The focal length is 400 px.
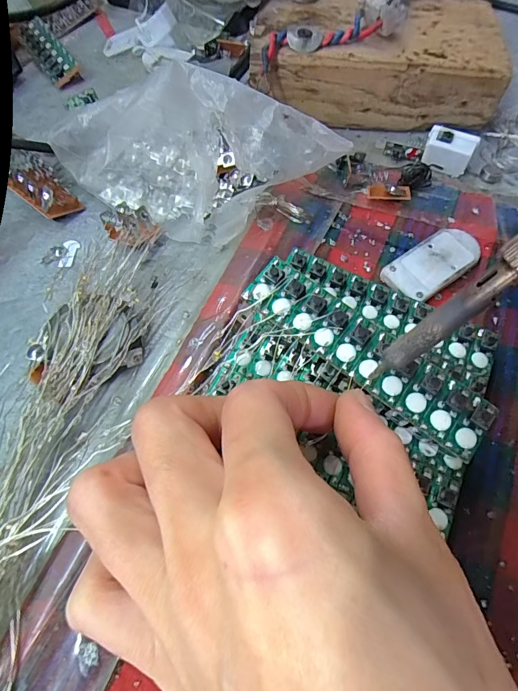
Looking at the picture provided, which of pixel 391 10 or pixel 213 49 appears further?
pixel 213 49

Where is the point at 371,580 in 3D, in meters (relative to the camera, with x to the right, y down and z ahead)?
(0.019, 0.039, 0.066)

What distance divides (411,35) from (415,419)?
229 millimetres

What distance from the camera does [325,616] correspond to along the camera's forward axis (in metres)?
0.06

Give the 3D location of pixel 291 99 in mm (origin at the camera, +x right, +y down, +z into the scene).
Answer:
(19, -145, 235)

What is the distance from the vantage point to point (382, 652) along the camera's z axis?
6.1 cm

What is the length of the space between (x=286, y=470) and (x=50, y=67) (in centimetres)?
31.1

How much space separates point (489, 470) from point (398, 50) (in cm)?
22.1

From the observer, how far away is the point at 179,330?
18.2cm

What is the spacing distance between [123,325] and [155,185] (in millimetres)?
91

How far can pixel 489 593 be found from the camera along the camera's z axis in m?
0.14

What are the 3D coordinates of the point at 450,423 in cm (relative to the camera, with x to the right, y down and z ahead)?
(6.4, 2.6, 13.3)

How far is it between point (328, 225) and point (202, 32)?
7.80 inches

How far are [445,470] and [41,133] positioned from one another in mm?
281

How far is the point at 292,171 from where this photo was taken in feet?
0.62

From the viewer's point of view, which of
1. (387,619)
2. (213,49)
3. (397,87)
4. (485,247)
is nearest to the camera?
(387,619)

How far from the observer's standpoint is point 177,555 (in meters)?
0.08

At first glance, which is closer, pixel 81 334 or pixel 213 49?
pixel 81 334

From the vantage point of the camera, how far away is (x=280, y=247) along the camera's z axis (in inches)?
7.83

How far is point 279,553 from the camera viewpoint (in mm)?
66

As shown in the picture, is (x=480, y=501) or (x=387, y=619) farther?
(x=480, y=501)

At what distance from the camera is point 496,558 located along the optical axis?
14.0cm

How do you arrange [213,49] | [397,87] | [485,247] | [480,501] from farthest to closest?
[213,49]
[397,87]
[485,247]
[480,501]
